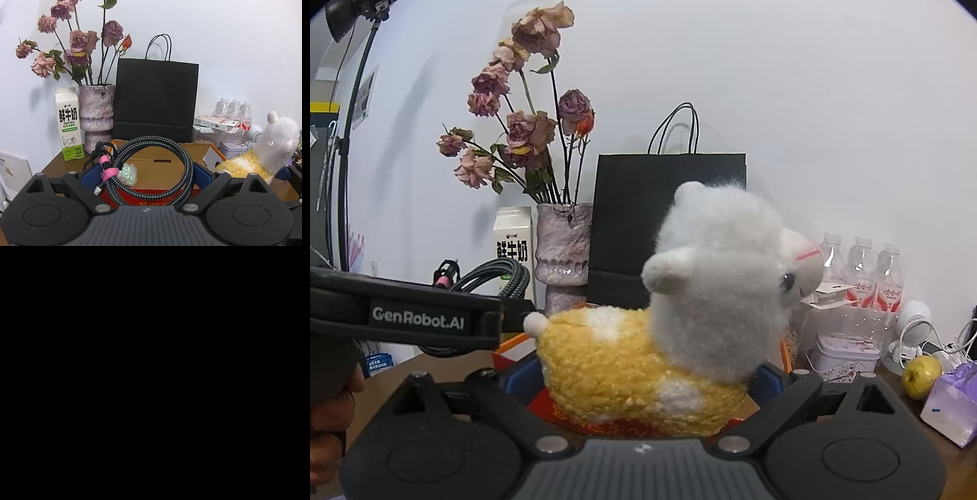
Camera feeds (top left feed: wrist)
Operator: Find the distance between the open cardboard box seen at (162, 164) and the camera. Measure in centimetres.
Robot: 47.0 cm.
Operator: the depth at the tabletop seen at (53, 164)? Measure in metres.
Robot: 0.395 m.
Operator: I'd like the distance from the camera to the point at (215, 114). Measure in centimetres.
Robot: 56.6 cm.
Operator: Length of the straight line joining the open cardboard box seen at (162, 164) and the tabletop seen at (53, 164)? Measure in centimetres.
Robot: 35.7 cm.
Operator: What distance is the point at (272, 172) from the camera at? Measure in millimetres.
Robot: 125 mm.
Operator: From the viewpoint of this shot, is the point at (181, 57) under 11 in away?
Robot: No.
